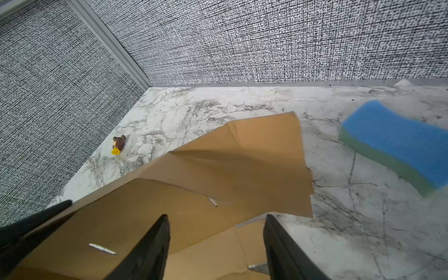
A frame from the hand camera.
Question: Someone sharing the camera's viewpoint is told to glance toward the sponge. With 12 o'clock straight ahead, should they glance nearer 3 o'clock or 9 o'clock?
A) 3 o'clock B) 9 o'clock
Answer: A)

Question: After a pan to centre the green underside that stops halfway, on which side of centre does the green underside remain, right or left?
A) left B) right
Answer: B)

